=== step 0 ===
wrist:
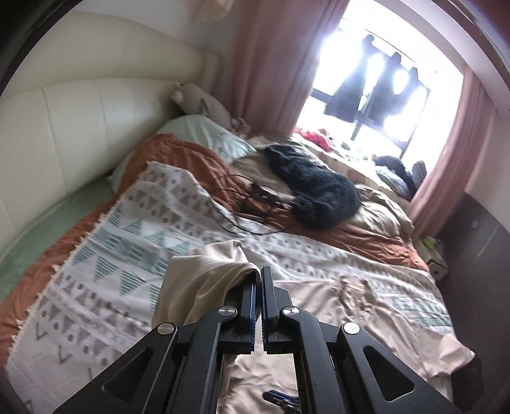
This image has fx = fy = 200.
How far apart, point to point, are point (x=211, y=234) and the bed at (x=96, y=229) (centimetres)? 35.0
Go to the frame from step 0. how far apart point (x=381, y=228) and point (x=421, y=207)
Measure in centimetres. 83.7
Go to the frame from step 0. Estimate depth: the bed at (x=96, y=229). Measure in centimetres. 40.2
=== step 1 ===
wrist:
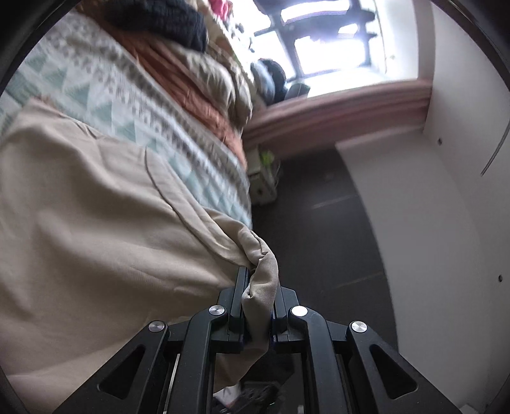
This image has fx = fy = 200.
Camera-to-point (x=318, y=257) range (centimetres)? 148.7
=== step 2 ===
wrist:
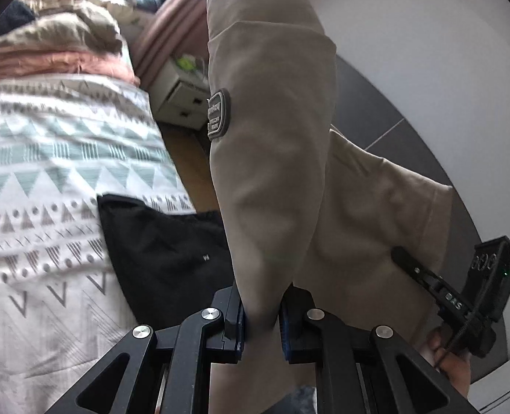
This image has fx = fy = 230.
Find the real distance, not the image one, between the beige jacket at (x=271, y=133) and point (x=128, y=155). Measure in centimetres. 56.1
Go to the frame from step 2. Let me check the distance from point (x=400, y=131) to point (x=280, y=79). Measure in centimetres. 115.2
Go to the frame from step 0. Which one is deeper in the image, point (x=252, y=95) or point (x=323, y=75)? point (x=323, y=75)
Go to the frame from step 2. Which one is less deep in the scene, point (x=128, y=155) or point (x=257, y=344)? point (x=257, y=344)
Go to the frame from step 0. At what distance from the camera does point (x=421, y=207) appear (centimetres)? 125.4
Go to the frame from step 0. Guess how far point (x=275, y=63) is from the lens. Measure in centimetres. 100.0
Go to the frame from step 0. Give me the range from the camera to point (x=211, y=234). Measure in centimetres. 58.1
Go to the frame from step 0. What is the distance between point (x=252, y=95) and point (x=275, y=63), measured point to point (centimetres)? 29.8
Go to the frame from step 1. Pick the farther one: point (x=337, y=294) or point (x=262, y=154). point (x=262, y=154)
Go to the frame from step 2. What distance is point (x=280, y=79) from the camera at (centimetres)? 8.2
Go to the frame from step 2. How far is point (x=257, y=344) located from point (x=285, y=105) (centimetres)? 10.2
